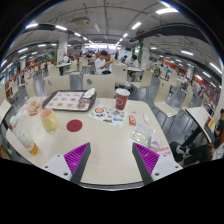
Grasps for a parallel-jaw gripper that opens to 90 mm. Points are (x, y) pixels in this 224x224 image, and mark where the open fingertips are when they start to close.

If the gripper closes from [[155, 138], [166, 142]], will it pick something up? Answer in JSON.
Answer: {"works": false, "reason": "finger_hits_object"}

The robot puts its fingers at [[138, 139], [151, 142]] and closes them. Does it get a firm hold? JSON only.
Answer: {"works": false, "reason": "finger_hits_object"}

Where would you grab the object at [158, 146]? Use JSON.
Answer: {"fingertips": [[146, 146], [160, 144]]}

